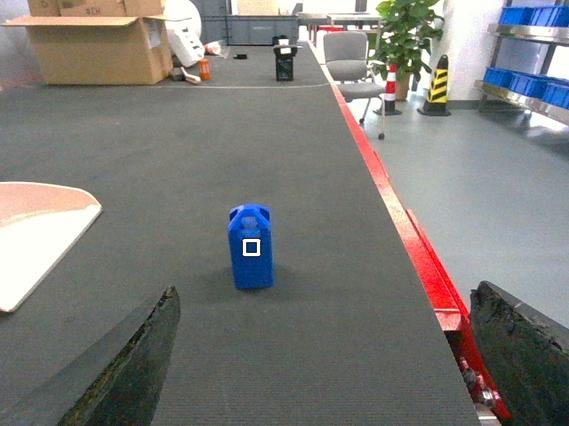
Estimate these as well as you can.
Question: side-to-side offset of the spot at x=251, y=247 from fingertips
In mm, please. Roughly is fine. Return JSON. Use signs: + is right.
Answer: {"right_mm": -55}

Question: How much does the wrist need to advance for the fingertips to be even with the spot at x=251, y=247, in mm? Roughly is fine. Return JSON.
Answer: {"estimate_mm": 241}

